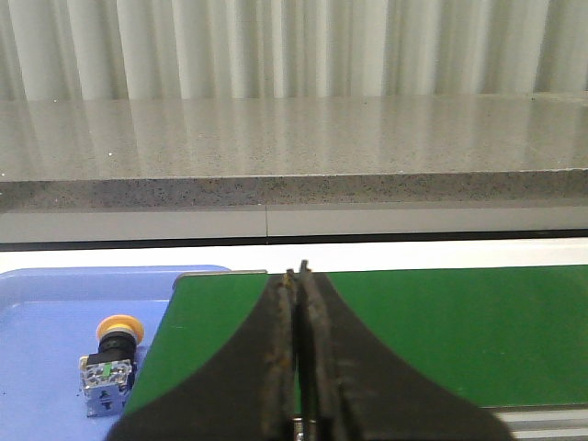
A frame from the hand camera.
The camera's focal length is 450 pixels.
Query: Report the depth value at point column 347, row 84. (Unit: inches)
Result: Roughly 42.6 in.
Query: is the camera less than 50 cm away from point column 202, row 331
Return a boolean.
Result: True
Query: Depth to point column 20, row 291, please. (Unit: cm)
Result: Roughly 46.8 cm.
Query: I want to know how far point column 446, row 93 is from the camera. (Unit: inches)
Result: Roughly 43.4 in.
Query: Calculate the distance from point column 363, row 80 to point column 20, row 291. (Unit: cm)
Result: Roughly 83.5 cm.
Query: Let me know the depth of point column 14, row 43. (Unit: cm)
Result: Roughly 105.1 cm.
